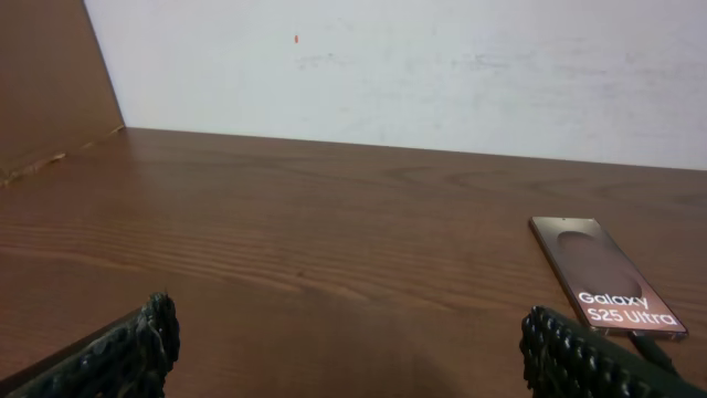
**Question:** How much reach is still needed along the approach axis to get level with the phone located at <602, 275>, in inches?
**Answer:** around 7.9 inches

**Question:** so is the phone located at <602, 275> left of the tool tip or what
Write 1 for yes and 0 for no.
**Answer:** 0

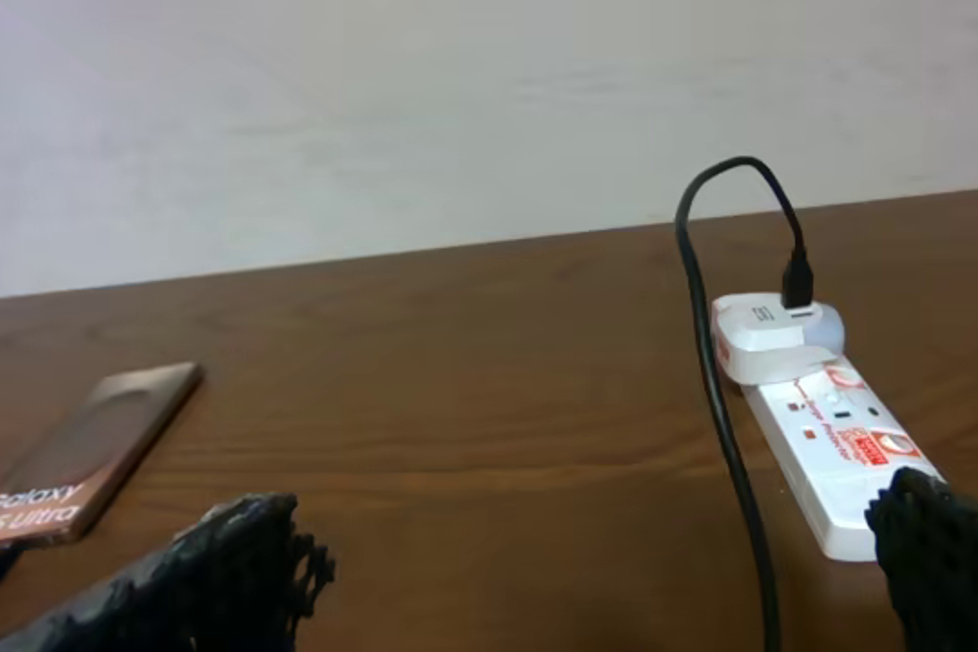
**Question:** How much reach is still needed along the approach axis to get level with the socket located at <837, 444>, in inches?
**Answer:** around 6.7 inches

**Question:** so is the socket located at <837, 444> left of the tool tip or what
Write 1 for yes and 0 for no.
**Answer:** 0

